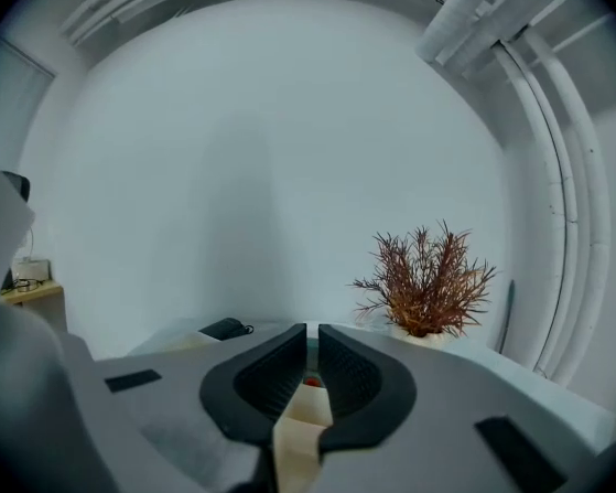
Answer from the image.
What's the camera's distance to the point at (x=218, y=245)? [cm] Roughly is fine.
47 centimeters.
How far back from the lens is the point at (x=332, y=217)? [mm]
481 millimeters.
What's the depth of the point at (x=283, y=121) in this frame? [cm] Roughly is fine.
46 centimeters.
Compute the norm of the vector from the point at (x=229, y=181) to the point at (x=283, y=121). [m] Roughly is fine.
0.26 meters.
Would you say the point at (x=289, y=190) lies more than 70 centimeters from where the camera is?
No.
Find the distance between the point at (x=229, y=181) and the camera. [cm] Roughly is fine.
46 centimeters.
